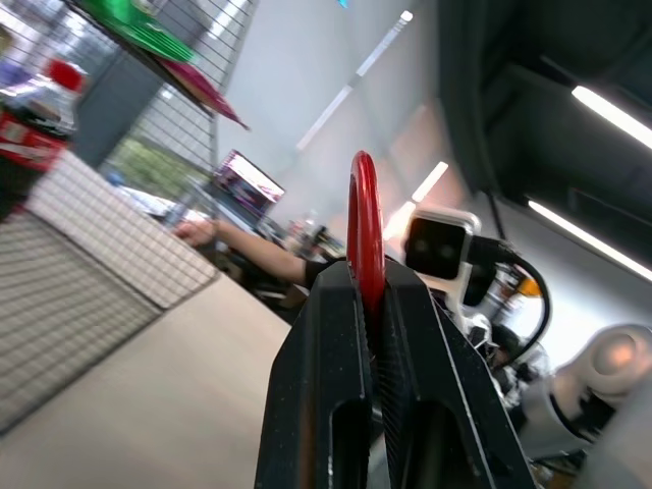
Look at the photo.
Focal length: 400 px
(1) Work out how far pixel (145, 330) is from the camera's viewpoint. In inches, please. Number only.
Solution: 15.2
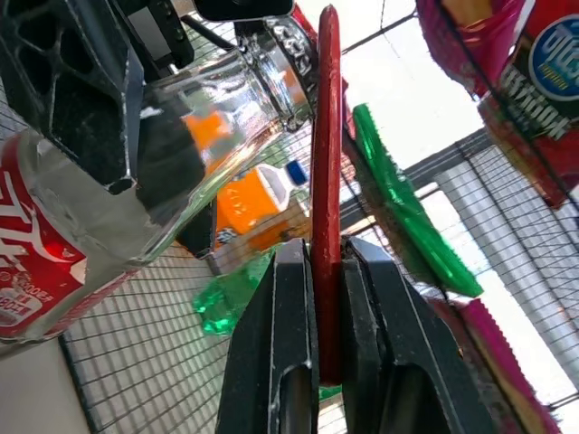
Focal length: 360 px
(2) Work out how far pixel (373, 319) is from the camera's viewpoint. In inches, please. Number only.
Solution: 2.6
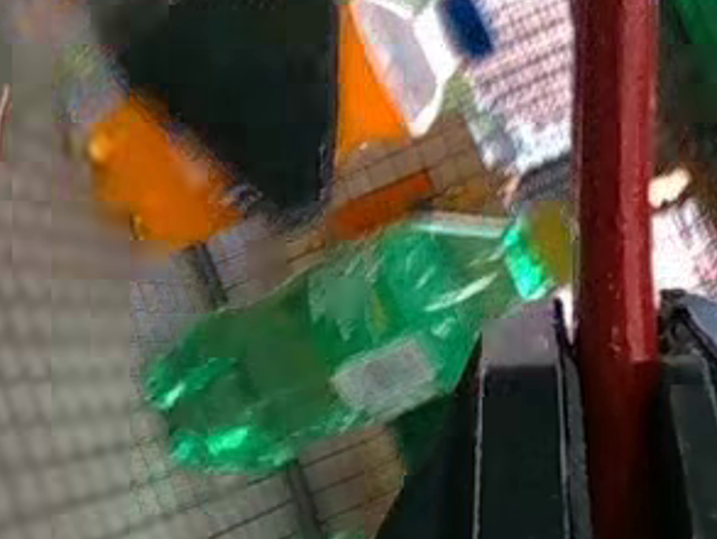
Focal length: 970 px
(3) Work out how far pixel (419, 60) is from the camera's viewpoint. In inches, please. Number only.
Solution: 14.2
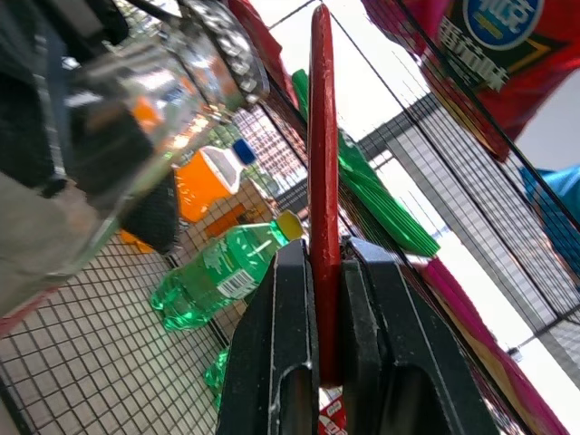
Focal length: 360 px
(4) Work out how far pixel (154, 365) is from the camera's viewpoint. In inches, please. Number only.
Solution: 10.8
